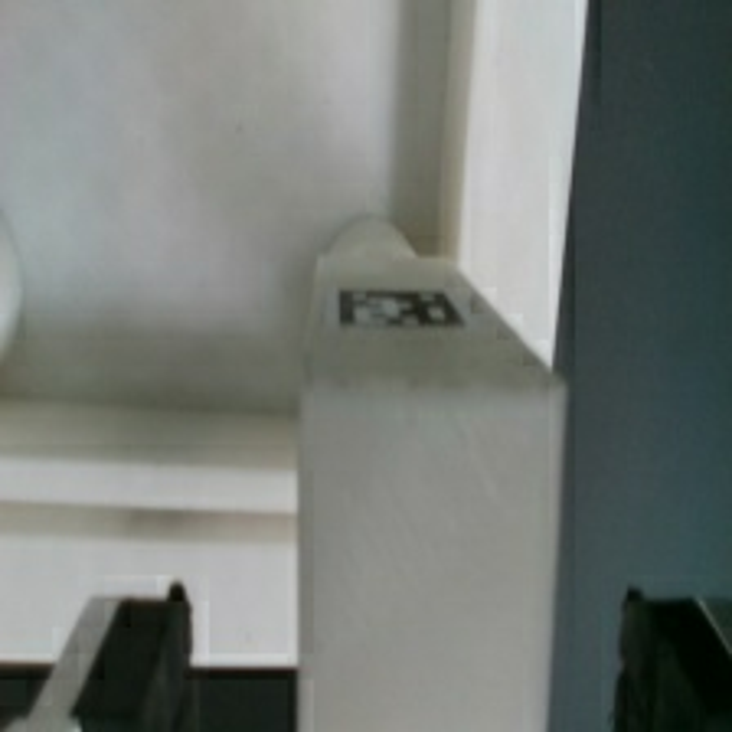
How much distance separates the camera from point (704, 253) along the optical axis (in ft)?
0.54

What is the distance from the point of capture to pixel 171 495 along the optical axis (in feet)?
0.43

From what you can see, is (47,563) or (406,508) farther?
(47,563)

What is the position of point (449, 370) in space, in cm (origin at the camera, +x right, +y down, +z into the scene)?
(1.0, 0.1, 6.6)

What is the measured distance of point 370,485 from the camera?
6.2 cm

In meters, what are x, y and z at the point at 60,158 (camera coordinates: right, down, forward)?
(-0.083, -0.030, 0.139)

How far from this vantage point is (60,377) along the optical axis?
148mm

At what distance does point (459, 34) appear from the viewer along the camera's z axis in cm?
13.2

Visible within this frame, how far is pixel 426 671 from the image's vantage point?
6.6cm

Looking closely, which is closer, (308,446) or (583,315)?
(308,446)

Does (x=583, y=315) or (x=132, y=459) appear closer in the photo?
(x=132, y=459)

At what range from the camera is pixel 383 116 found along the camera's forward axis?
145 millimetres

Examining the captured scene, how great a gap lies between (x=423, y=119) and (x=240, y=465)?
2.90 inches

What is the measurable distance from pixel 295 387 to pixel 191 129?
0.164 ft

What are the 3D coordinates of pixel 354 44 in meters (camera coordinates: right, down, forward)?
(-0.005, -0.049, 0.141)

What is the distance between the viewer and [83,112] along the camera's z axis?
138 mm

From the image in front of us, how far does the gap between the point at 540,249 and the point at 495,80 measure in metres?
0.03

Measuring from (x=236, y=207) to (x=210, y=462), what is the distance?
1.61 inches

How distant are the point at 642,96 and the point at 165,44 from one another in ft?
0.45

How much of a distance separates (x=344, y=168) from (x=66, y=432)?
0.278 feet

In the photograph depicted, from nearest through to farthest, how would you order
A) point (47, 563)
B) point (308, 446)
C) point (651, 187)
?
point (308, 446) < point (47, 563) < point (651, 187)

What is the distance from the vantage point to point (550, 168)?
12.7cm

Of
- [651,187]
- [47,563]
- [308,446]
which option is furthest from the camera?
[651,187]
